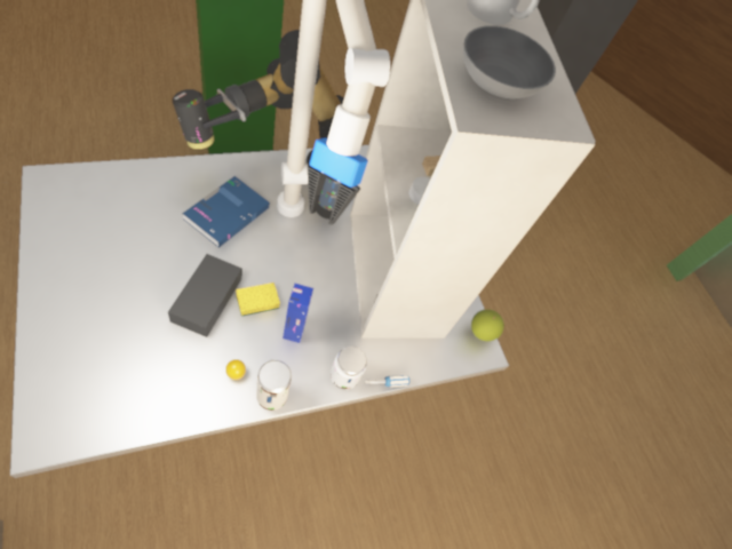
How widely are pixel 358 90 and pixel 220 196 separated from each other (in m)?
0.626

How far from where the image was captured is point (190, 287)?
1.153 meters

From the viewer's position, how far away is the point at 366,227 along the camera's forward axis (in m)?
1.386

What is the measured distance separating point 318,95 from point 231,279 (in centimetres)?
47.0

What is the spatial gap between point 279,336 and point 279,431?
0.931 metres

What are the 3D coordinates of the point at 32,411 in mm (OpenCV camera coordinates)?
(-640, 262, 1006)

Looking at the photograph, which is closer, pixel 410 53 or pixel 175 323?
pixel 410 53

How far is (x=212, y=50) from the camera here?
2061 mm

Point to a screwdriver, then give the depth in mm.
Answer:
[391,381], 1162 mm

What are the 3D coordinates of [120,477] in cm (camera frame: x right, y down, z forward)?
(-84.4, 69.9, 180.3)

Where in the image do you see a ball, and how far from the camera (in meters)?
(235, 368), 1.086 meters

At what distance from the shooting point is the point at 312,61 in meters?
1.005

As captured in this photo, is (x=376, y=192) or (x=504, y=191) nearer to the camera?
(x=504, y=191)

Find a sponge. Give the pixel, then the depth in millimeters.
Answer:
(257, 299), 1196 millimeters

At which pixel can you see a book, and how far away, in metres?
(225, 211), 1.310 metres

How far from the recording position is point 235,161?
1.429 metres

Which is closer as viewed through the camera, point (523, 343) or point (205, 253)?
point (205, 253)

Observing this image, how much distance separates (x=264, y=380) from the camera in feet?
3.295

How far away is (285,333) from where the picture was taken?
45.71 inches

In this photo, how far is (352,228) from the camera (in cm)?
137.4

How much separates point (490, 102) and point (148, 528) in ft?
5.681
